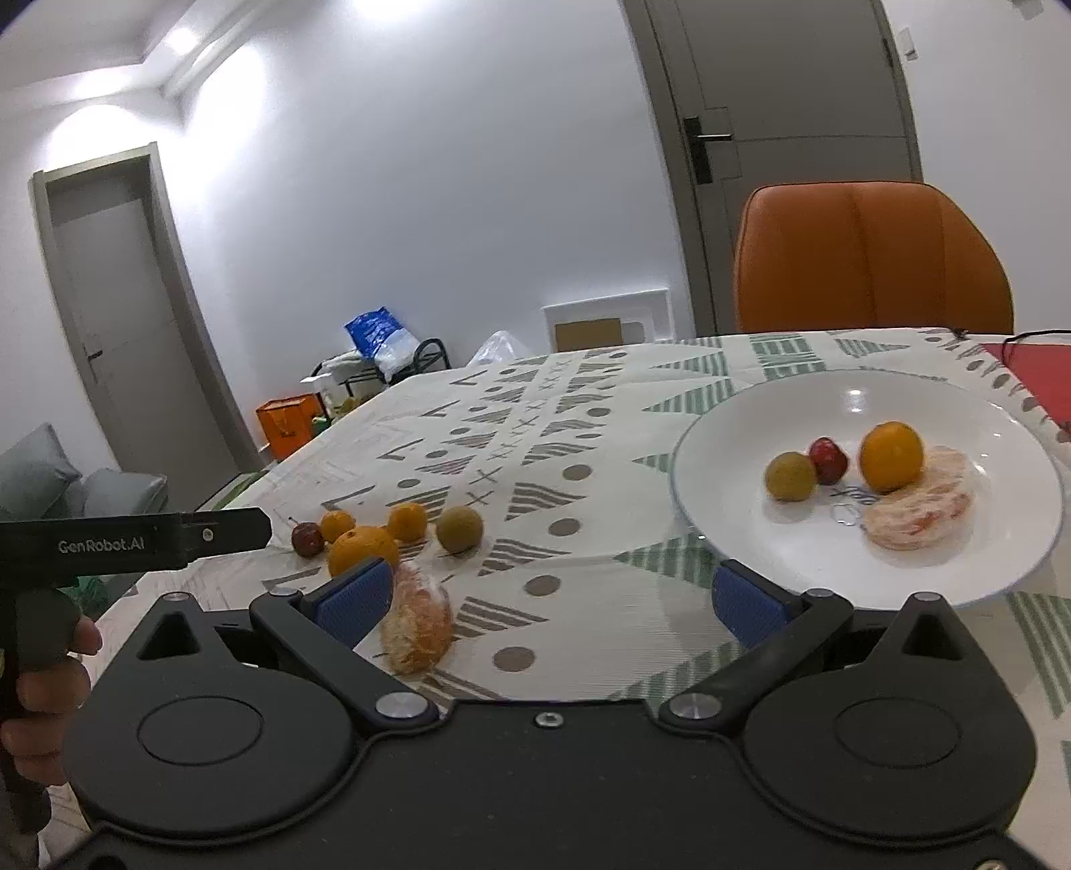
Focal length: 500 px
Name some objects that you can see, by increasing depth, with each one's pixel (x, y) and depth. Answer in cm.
1. peeled citrus segment: [924, 512]; 17.6 cm
2. orange fruit: [891, 456]; 20.7 cm
3. green olive fruit: [790, 476]; 23.0 cm
4. orange fruit: [357, 544]; 25.1 cm
5. green olive fruit: [459, 529]; 27.6 cm
6. white plate: [814, 422]; 27.6 cm
7. orange fruit: [407, 522]; 29.8 cm
8. orange fruit: [333, 524]; 31.0 cm
9. brown leather chair: [813, 256]; 62.2 cm
10. gray door: [764, 92]; 118.9 cm
11. clear plastic bag: [502, 346]; 173.4 cm
12. blue plastic bag: [378, 336]; 190.7 cm
13. orange box: [286, 423]; 233.4 cm

